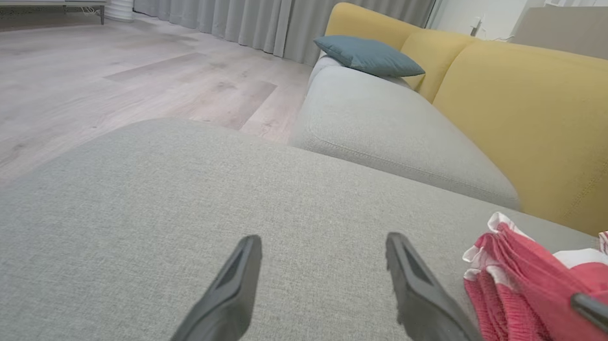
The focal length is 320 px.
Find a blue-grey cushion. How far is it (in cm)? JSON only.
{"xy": [370, 55], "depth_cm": 163.1}
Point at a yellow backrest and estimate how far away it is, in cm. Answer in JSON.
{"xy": [586, 131], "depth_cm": 66.9}
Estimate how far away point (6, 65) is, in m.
1.313
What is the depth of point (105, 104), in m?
1.272
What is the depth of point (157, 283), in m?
0.218
